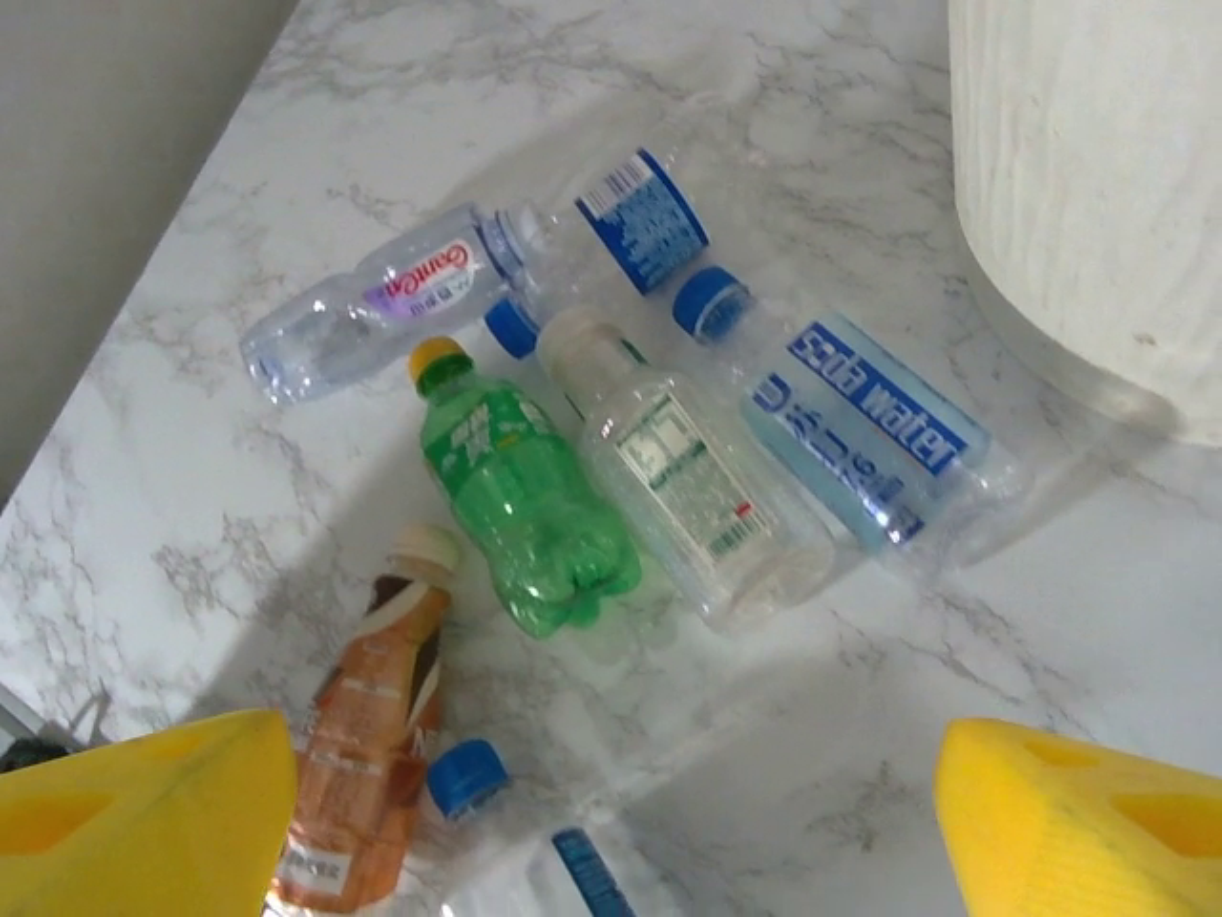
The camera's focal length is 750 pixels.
If the orange-brown bottle at (363, 763) were mistakenly moved to exactly where the green soda bottle at (558, 549) is, would it shift to the left or right?
right
If a sheet slid horizontally across the camera's lens and covered the green soda bottle at (558, 549) before the orange-brown bottle at (363, 763), which side did it come in from, right or left?
right
